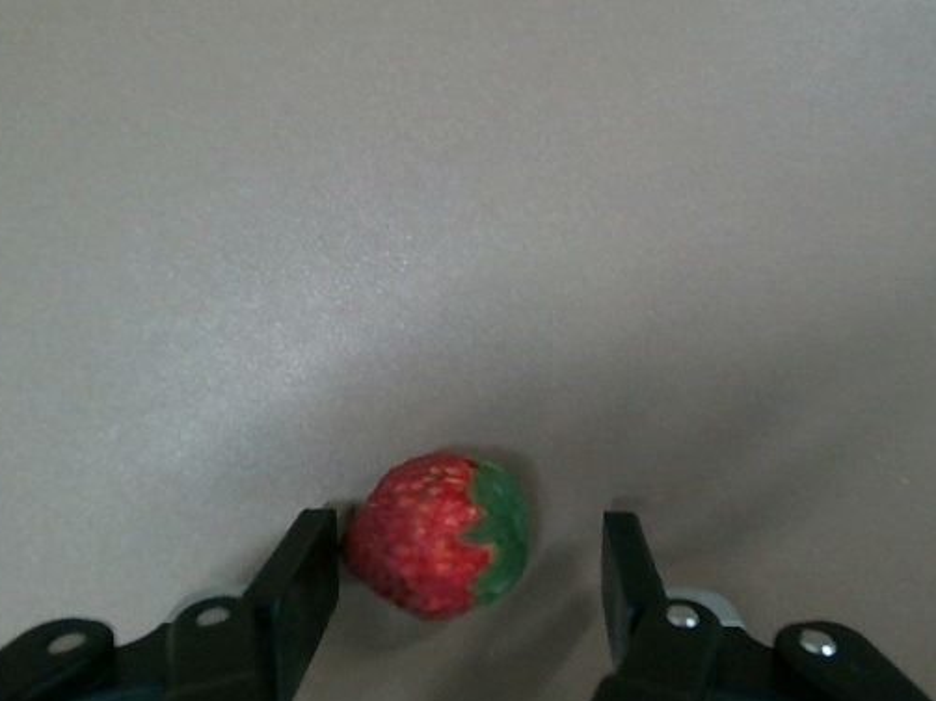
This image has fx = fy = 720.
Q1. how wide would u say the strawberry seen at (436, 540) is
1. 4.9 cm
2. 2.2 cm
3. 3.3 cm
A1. 3. 3.3 cm

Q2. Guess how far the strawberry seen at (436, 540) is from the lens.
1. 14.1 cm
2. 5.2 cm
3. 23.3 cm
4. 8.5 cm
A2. 1. 14.1 cm

